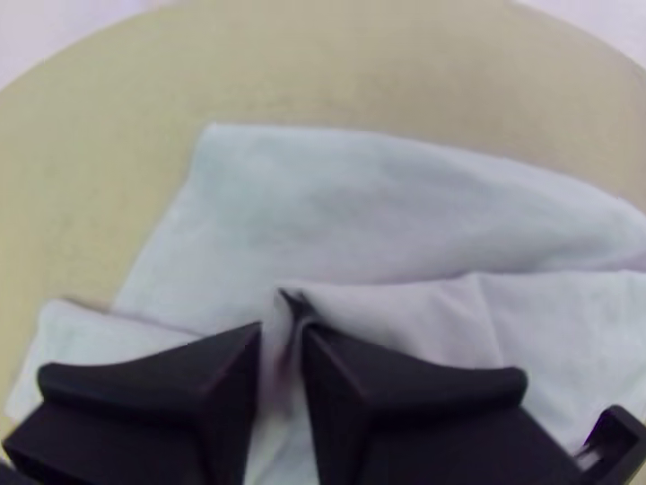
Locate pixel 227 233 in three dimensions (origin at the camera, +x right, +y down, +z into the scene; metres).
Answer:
(-0.046, -0.004, 0.146)

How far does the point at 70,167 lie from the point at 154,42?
4.40 inches

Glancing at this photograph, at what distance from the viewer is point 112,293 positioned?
13.7 cm

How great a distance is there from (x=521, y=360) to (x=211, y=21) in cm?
29.2

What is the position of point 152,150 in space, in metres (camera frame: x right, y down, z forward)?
(-0.096, -0.054, 0.154)

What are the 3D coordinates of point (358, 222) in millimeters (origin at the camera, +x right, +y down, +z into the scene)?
(17, -9, 145)

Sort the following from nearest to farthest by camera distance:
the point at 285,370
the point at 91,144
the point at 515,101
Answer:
the point at 285,370
the point at 91,144
the point at 515,101

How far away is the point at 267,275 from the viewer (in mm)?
142

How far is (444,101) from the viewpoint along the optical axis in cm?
16.9

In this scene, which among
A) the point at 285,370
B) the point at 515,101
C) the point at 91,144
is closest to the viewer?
the point at 285,370

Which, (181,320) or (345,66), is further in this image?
(345,66)

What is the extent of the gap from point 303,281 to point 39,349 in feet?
0.58

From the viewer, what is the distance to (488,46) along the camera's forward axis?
0.606 ft

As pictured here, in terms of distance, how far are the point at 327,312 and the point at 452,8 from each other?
26.3 centimetres

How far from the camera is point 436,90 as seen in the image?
0.17 meters

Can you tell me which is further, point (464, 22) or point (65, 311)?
point (464, 22)

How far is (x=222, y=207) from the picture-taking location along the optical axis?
0.15 metres

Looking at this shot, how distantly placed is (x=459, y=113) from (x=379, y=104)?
0.05 meters

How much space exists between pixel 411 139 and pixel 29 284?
0.26 m

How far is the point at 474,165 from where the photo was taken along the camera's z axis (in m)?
0.15

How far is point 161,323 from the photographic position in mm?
136

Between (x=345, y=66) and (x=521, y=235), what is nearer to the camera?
(x=521, y=235)

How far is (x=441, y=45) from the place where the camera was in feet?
0.59
